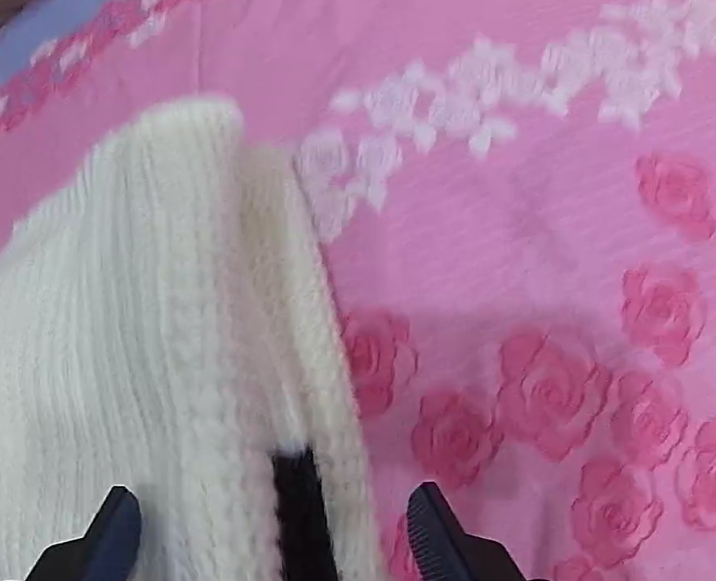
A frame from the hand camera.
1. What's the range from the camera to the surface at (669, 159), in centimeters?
About 17.1 centimeters.
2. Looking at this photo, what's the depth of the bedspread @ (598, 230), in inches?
The bedspread @ (598, 230) sits about 6.7 inches away.
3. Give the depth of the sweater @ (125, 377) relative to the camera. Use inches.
About 4.7 inches.
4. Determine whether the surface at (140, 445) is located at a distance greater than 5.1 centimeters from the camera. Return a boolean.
True
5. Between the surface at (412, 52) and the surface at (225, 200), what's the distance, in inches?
Somewhere around 5.8 inches.
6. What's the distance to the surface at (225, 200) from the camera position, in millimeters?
That's 131 millimeters.
